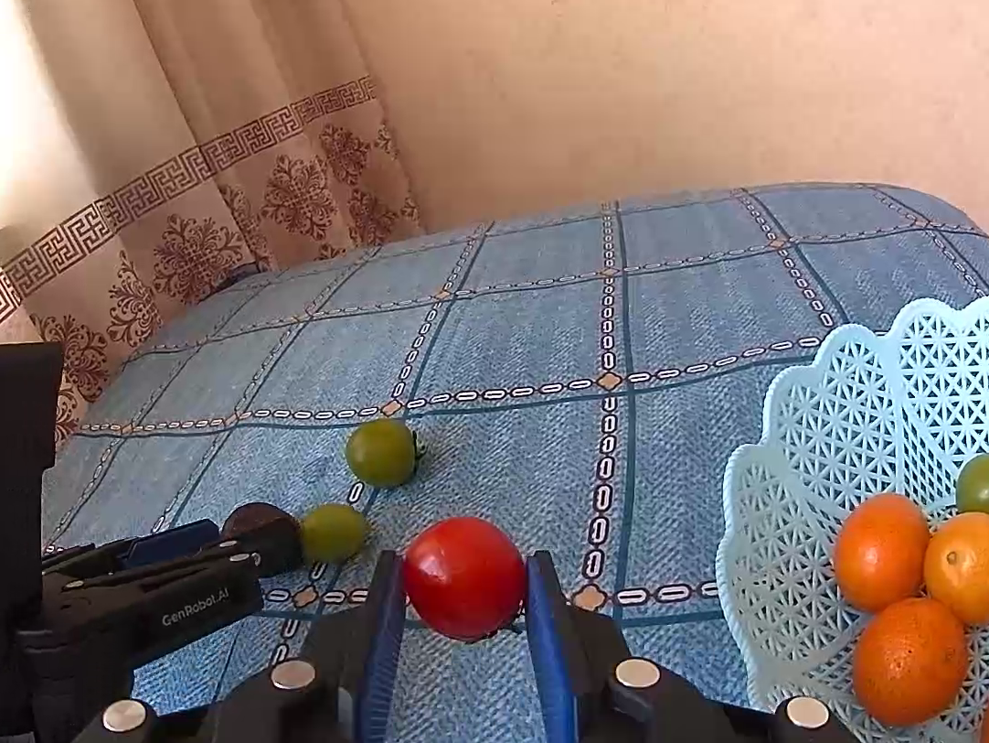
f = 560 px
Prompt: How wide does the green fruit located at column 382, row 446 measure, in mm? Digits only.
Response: 35

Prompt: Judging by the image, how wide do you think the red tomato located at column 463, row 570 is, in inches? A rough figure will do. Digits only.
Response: 1

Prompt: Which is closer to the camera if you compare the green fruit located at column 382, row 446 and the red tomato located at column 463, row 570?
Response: red tomato

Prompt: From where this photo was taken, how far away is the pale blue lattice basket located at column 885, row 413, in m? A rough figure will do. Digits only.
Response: 0.18

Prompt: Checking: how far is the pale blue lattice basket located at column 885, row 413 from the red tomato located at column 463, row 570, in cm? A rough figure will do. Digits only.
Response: 18

